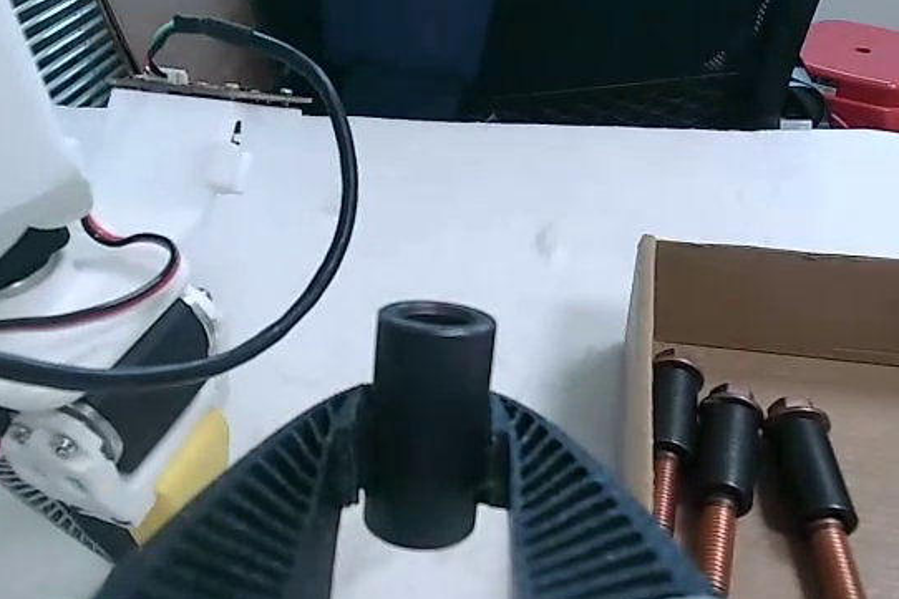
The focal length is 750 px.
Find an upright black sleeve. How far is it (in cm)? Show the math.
Location: (437, 364)
Opposite edges: (369, 420), (491, 430)
Apparent size = √((491 − 369)² + (430 − 420)²) = 122 px
Physical size ≈ 2.1 cm
Depth = focal length × physical size ÷ apparent size = 750 × 2.1 ÷ 122 = 12.9 cm
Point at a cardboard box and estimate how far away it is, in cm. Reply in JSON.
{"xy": [801, 289], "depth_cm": 26.5}
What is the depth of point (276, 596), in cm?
8.4
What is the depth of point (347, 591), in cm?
22.0
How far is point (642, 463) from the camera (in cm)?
18.9
